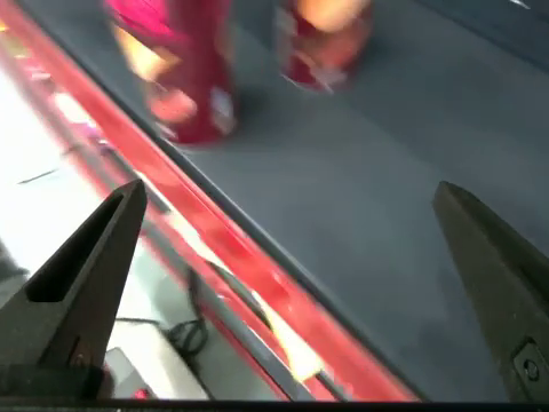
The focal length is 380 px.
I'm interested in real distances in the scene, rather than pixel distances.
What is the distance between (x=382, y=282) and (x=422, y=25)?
10.19 inches

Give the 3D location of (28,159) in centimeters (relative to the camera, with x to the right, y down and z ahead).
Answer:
(-94.3, -17.7, 139.2)

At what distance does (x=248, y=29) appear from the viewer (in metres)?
0.36

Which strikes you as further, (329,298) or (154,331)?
(154,331)

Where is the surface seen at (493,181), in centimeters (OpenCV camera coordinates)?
(16.0, -1.8, 28.0)

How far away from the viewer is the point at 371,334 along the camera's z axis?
8.86 inches

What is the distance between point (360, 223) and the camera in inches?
10.25

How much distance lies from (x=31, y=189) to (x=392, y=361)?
147.3 centimetres

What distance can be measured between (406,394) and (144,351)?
2.872 ft

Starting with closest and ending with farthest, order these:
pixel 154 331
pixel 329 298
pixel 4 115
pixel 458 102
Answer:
pixel 329 298
pixel 458 102
pixel 154 331
pixel 4 115

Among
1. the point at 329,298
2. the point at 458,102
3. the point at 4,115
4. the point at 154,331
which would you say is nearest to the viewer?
the point at 329,298

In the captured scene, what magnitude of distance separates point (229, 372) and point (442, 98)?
0.96 meters

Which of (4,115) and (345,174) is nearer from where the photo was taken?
(345,174)

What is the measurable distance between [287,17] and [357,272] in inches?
7.47

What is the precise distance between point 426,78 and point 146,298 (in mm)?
1028

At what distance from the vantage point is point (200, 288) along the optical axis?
1.07 metres

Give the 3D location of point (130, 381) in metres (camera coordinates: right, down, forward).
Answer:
(-0.351, 0.429, 0.899)

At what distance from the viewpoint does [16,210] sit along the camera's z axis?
129.6 centimetres

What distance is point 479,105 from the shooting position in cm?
31.5

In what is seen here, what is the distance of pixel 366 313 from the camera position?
0.759 feet

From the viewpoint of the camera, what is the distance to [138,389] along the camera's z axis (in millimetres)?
895

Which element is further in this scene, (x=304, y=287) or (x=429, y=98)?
(x=429, y=98)

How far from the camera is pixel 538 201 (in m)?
0.27
